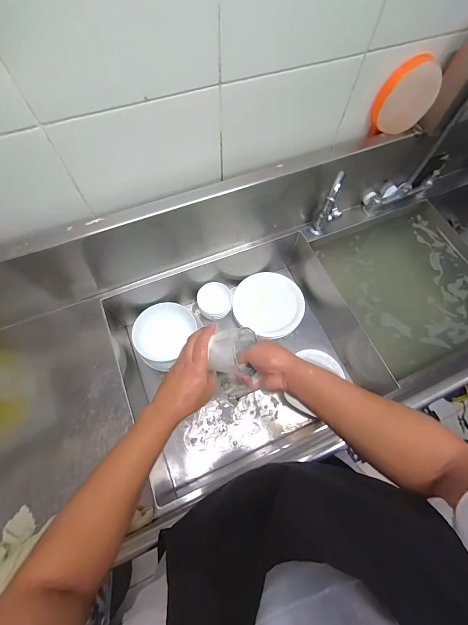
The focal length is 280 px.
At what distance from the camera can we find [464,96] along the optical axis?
2.023 ft

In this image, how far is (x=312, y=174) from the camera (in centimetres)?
79.8

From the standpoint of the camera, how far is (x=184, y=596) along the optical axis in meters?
0.214

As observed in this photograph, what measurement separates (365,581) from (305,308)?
0.768m

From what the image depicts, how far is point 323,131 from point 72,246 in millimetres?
673

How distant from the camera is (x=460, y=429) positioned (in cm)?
139.6

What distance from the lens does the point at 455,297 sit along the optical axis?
2.671 ft

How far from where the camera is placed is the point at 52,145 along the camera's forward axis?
1.536 feet

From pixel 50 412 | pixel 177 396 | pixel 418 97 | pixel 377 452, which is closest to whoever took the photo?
pixel 377 452

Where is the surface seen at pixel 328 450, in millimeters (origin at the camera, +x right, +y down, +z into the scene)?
(188, 274, 560)

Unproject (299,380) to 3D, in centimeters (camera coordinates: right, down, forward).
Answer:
(10.0, 10.5, 43.5)

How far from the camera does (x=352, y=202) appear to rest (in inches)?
36.44

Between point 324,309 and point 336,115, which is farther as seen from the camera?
point 324,309

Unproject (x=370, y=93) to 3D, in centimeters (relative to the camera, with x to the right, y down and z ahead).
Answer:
(30.2, -48.5, 62.5)

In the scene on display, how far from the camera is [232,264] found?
926 mm

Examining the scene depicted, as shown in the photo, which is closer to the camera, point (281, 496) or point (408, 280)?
point (281, 496)

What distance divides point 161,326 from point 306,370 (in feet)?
1.722

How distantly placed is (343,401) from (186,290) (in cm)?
75.5

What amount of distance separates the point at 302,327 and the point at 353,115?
0.577m

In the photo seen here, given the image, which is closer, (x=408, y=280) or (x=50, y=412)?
(x=50, y=412)

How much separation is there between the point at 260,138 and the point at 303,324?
547 mm

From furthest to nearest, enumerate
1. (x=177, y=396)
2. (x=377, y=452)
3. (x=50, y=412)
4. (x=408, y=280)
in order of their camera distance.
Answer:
(x=408, y=280), (x=50, y=412), (x=177, y=396), (x=377, y=452)

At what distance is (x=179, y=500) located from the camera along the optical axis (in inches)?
22.79
